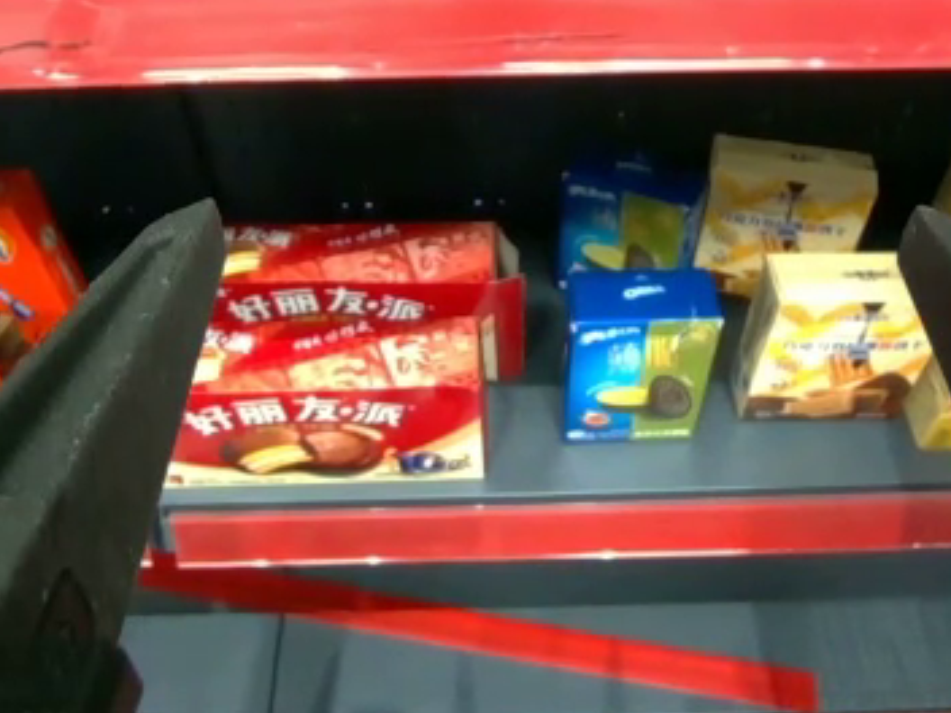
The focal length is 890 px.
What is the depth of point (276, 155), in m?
0.73
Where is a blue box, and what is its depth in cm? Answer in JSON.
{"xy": [647, 311], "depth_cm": 56.9}
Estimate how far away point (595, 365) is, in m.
0.59
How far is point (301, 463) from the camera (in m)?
0.60
